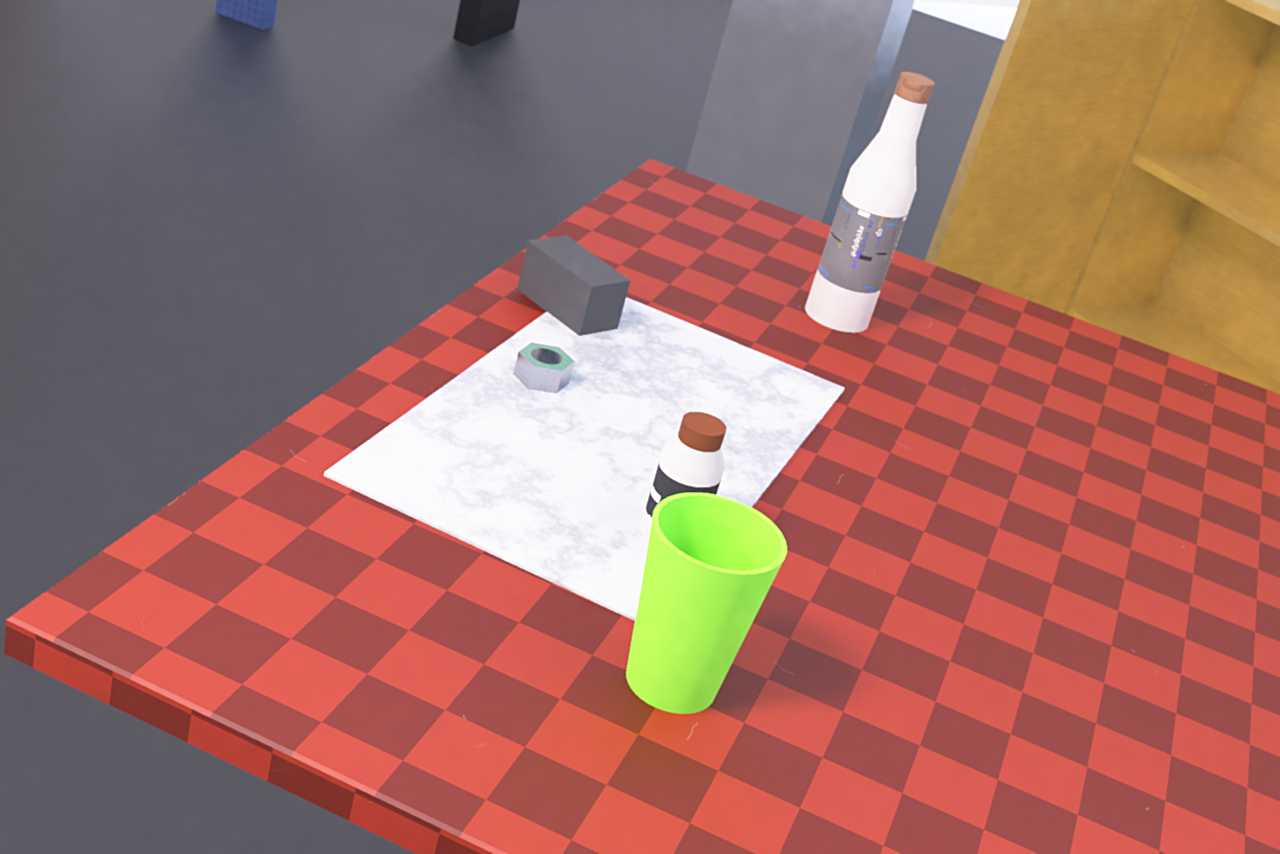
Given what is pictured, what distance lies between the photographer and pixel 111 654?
864 millimetres

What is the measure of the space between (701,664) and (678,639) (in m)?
0.022

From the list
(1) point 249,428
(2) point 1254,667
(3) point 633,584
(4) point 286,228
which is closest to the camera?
(3) point 633,584

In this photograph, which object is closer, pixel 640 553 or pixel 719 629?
pixel 719 629

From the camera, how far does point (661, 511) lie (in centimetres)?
91.7

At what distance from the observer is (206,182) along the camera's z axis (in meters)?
2.920

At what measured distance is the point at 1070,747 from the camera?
39.50 inches

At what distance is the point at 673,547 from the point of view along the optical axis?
88.3 cm

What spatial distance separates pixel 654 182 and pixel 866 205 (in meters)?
0.326

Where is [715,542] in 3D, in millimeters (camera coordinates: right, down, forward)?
(44, 68, 950)

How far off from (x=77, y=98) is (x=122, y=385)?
106.6cm

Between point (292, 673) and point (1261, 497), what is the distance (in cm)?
87.5

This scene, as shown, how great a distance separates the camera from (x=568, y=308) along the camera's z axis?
1.322 meters

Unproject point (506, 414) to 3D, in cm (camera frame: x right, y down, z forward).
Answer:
(-9.8, -0.9, 118.1)

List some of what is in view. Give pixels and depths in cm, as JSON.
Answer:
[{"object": "block", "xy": [573, 285], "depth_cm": 131.2}, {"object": "cup", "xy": [698, 597], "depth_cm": 88.6}]

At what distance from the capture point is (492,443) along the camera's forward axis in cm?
114.1

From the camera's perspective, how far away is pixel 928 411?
1.363m

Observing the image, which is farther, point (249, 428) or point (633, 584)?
point (249, 428)
